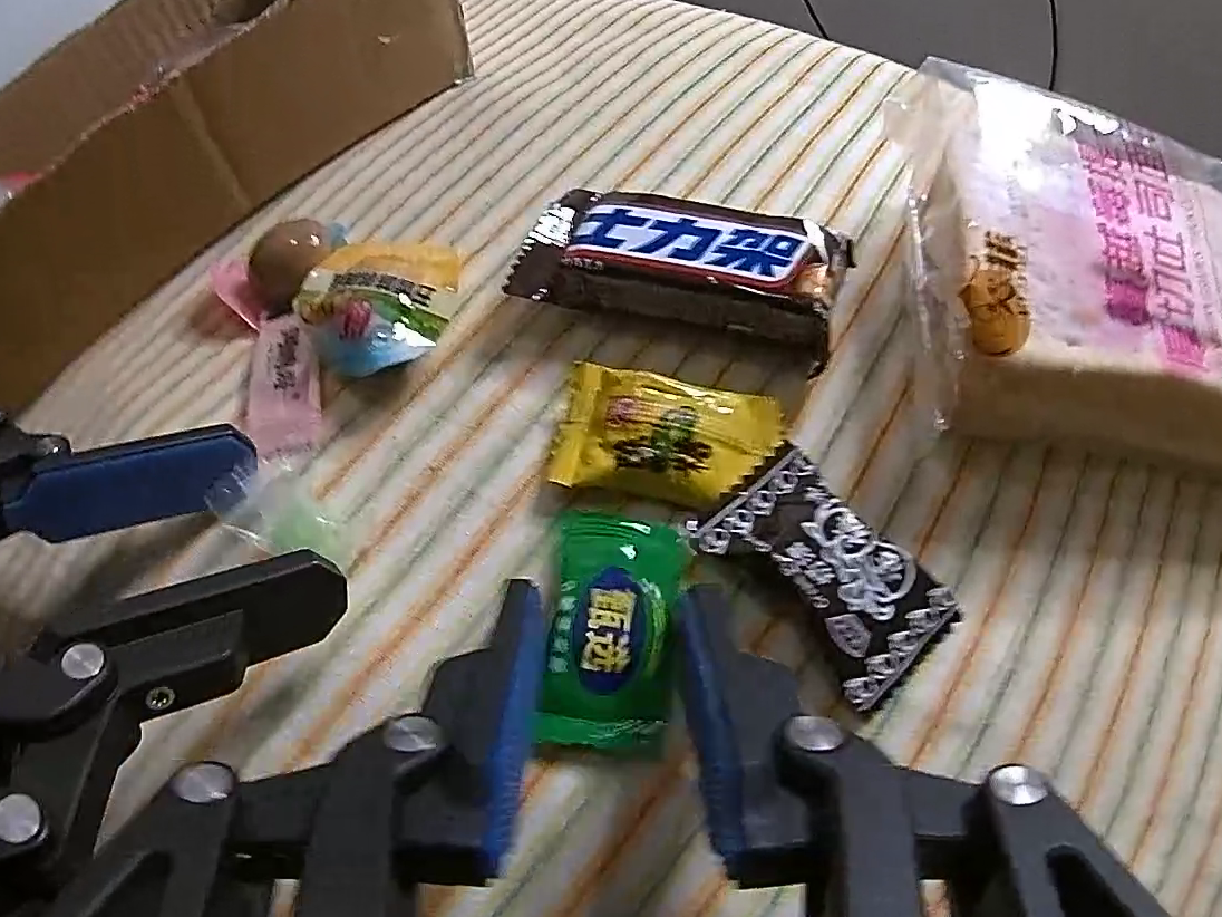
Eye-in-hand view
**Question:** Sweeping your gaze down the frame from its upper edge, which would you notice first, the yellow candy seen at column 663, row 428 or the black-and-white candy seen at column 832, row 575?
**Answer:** The yellow candy

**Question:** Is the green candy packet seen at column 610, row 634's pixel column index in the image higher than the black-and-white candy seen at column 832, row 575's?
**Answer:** No

